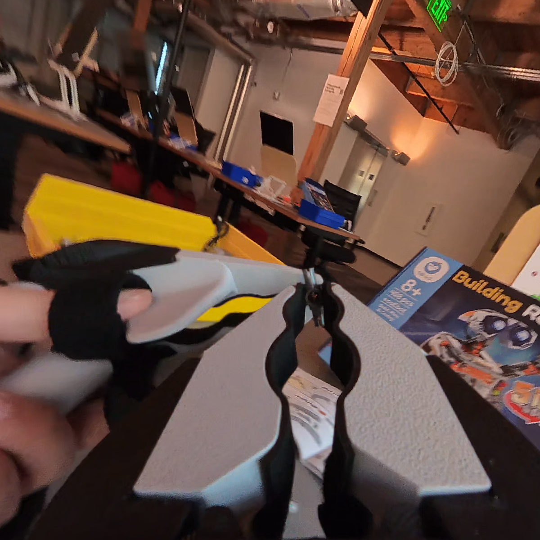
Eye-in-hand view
Between the yellow bin at pixel (109, 211) and the booklet at pixel (310, 408), the one that lies farther from the camera is the yellow bin.
From the camera's viewpoint, the closer of the surface at (305, 339) and the blue robot kit box at pixel (539, 375) is the blue robot kit box at pixel (539, 375).
Given the surface at (204, 402) and the surface at (402, 476), the farther one from the lens is the surface at (204, 402).
The distance between the camera and the surface at (401, 312) comes out to 45.3 cm.
The z-distance from the camera to the surface at (244, 524) is 6.8 cm.
From where the picture was taken, the surface at (243, 419) is about 7.5 cm away.
Straight-line distance, the yellow bin at pixel (109, 211) to the booklet at pixel (310, 408): 42.0 cm.
The estimated distance from the blue robot kit box at pixel (539, 375) to the surface at (243, 419) is 38.7 cm.
